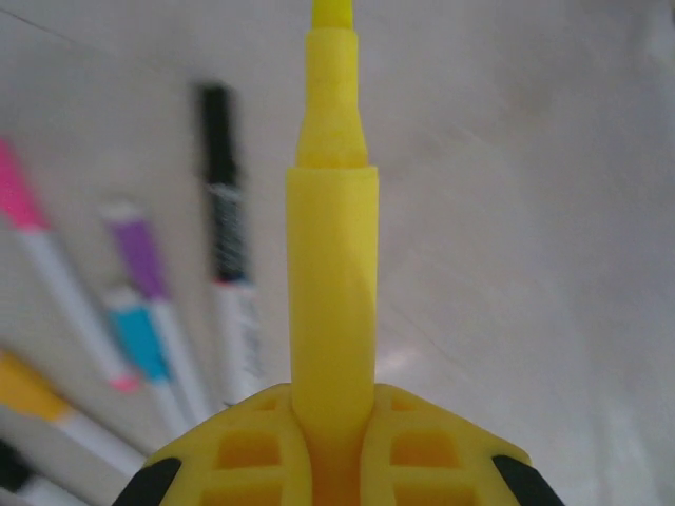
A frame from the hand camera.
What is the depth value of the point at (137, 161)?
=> The distance from the camera to the point at (137, 161) is 168 millimetres.
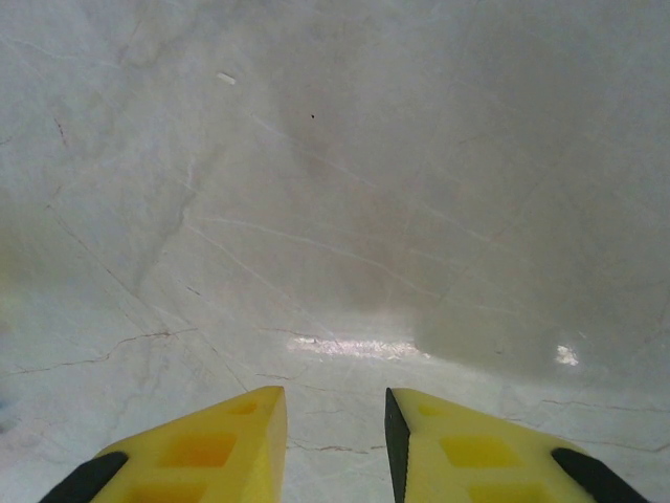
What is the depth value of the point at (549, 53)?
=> The distance from the camera to the point at (549, 53) is 73 millimetres.
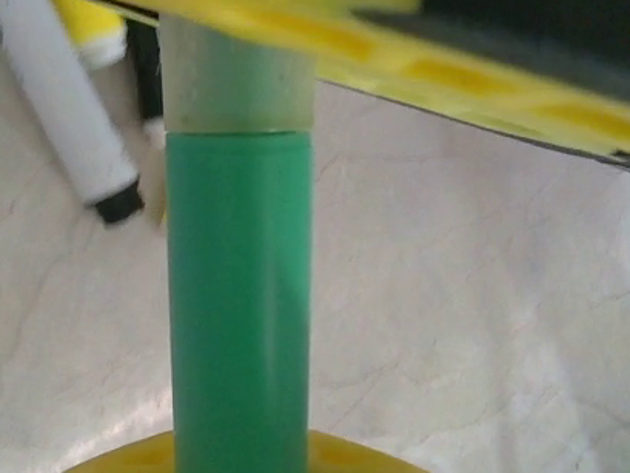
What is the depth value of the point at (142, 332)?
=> The distance from the camera to the point at (142, 332) is 173 millimetres.
